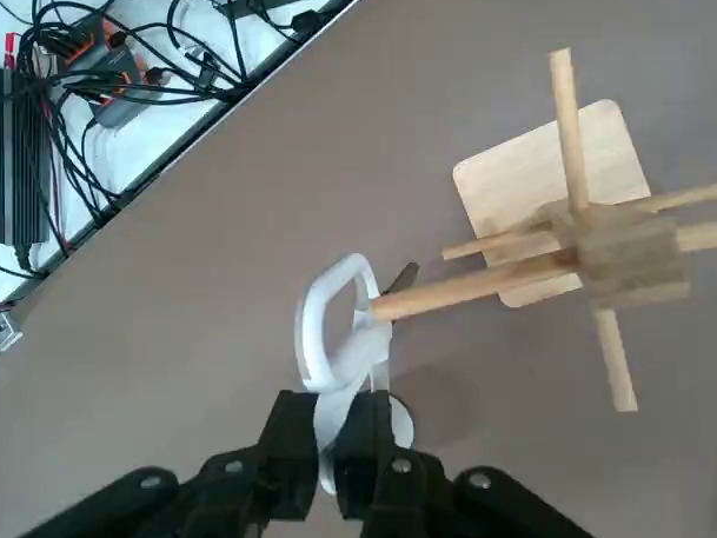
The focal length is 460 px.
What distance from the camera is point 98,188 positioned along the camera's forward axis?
0.641m

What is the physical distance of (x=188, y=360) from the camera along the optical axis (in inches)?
25.16

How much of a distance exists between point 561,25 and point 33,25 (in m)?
0.656

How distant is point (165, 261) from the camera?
624 mm

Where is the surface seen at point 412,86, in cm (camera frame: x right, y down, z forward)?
(5.6, -19.0, 47.4)

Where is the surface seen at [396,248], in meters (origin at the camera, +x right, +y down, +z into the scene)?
(0.042, -0.022, 0.510)

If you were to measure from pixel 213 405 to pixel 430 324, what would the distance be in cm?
33.6

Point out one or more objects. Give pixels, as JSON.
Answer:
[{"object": "peg", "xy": [466, 287]}, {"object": "white mug", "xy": [339, 339]}]

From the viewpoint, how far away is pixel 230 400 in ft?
2.054

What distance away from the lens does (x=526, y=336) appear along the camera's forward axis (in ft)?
1.563

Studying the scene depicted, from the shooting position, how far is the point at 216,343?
2.027 ft

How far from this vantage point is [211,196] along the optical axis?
22.88 inches

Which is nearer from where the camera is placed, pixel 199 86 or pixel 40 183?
pixel 199 86

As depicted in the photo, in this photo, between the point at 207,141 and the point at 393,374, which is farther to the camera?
the point at 207,141

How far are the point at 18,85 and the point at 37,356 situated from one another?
1.377 feet

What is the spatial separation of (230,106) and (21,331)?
53.4 cm

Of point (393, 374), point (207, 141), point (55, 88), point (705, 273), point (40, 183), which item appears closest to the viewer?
point (705, 273)

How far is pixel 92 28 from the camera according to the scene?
23.27 inches
